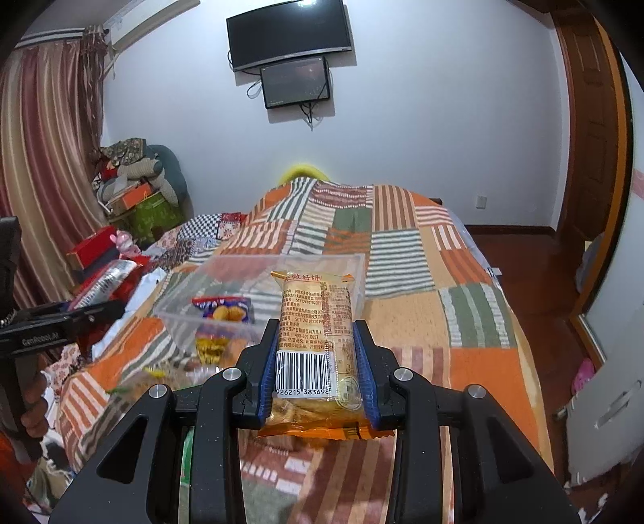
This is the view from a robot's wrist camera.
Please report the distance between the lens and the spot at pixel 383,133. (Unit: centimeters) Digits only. 134.3
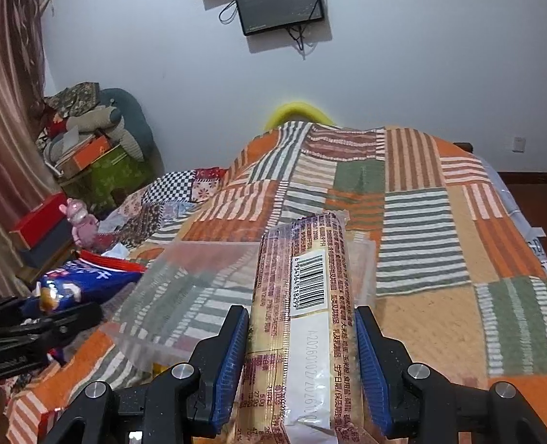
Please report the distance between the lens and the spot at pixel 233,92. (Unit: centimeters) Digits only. 150.8
